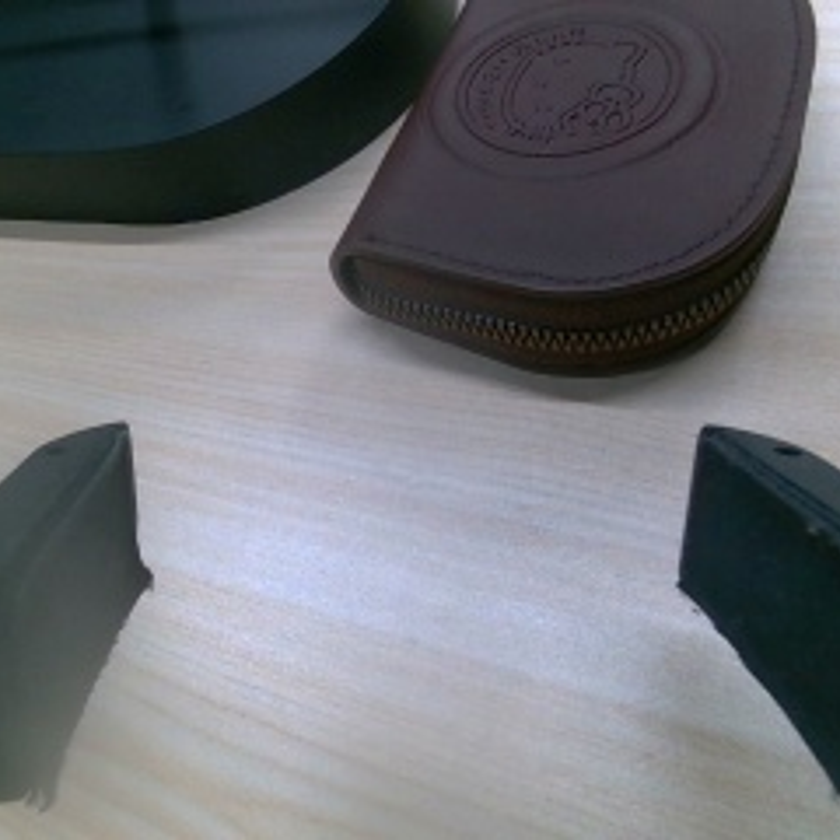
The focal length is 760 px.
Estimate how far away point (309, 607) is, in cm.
15.2
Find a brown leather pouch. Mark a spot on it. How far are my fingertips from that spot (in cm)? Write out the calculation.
Where the fingertips would meet: pixel (401, 463), depth ≈ 11.2 cm
Brown leather pouch: pixel (558, 239), depth ≈ 14.7 cm
Ahead = object depth − fingertip depth = 14.7 − 11.2 = 3.5 cm
Right of the fingertips ≈ 3.3 cm
Down from the fingertips ≈ -4.1 cm
Distance = √(ahead² + right² + down²) = √(3.5² + 3.3² + (-4.1)²) = 6.3 cm
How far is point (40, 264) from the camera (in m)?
0.236
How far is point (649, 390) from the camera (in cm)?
15.4
